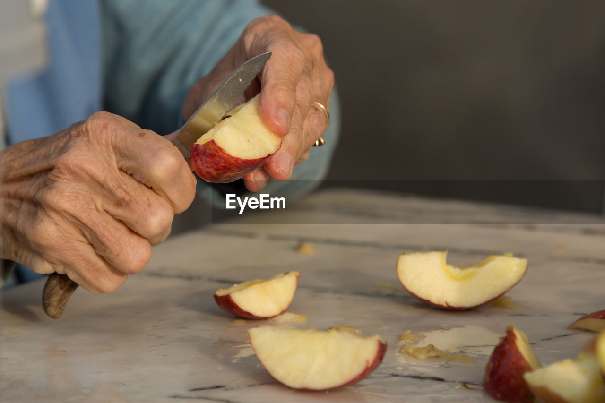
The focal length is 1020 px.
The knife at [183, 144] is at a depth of 52.2 centimeters.
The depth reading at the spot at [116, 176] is 48.8 centimeters.
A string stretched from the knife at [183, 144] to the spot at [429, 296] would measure 15.0 centimeters.
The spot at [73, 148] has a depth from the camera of 49.0 centimeters.
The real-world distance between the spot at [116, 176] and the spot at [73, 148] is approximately 2.5 centimeters.
